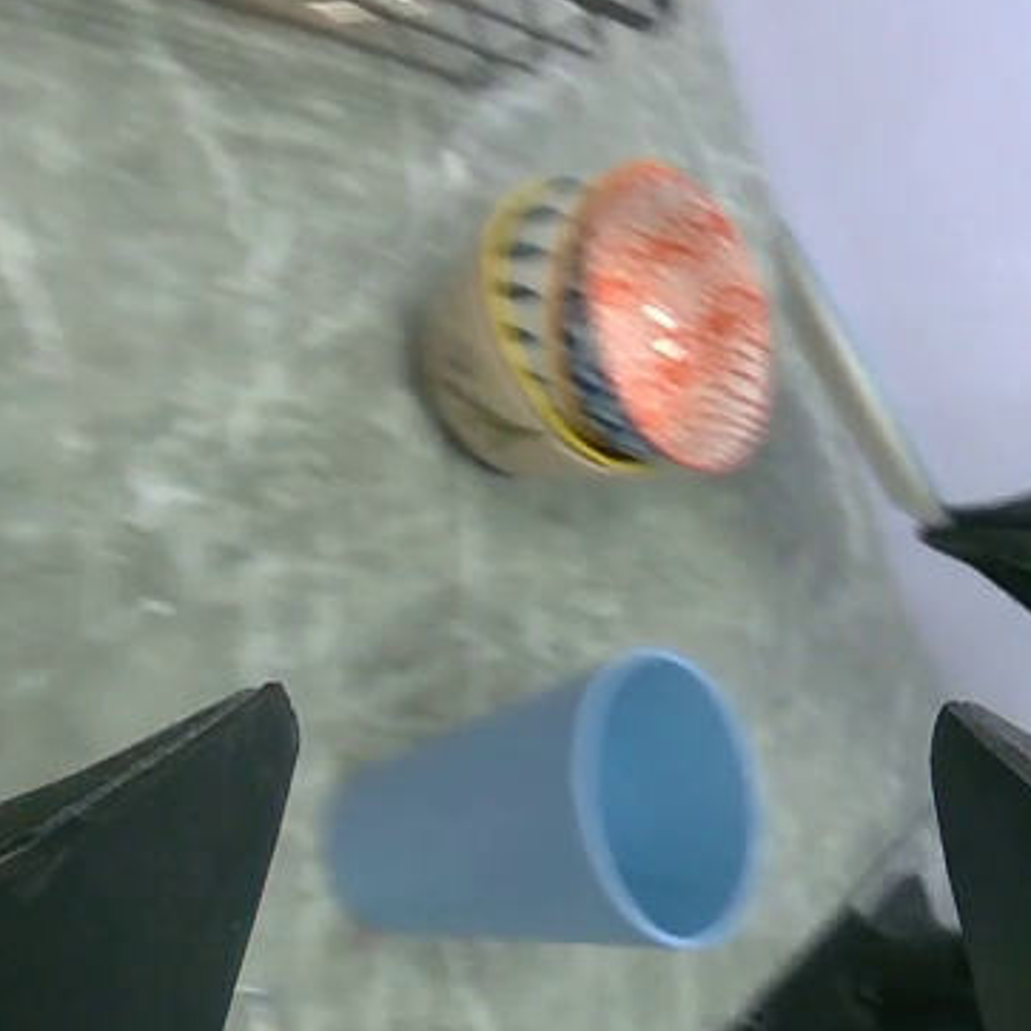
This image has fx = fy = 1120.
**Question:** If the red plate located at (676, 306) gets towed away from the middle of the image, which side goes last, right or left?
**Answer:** left

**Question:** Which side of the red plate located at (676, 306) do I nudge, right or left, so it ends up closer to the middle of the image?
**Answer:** right

